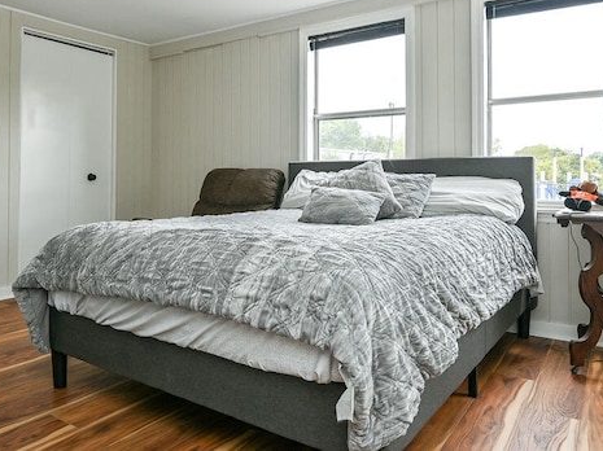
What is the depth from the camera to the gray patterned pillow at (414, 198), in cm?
297.3
